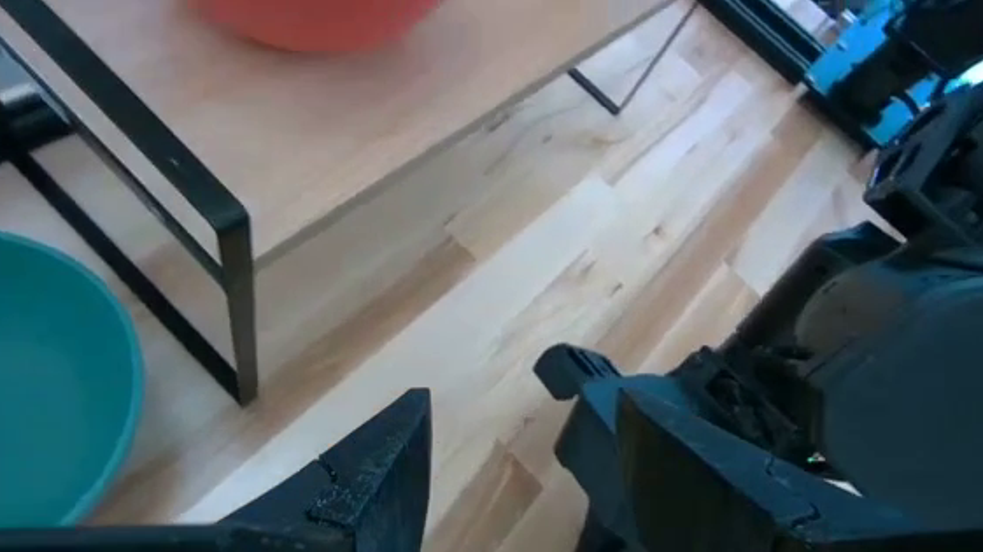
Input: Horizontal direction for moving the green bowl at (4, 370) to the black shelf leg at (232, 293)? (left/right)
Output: right
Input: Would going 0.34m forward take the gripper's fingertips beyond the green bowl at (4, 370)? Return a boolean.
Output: true
